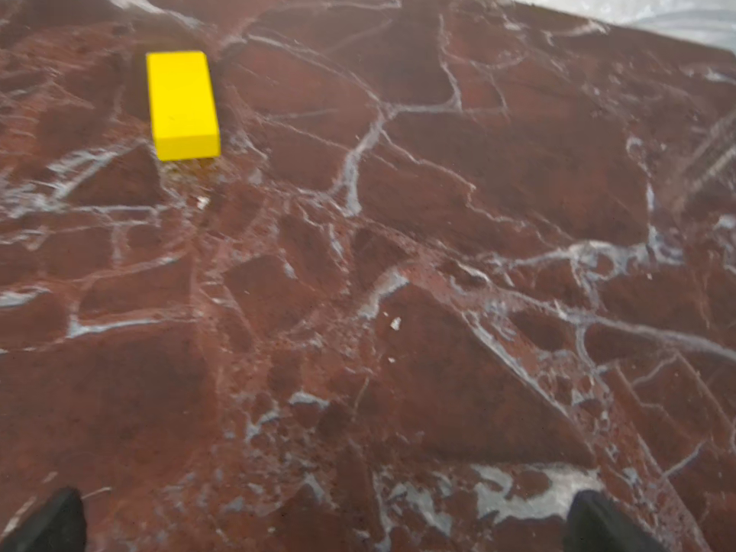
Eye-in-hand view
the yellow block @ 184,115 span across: 3.1 centimeters
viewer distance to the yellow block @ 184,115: 25.3 centimeters
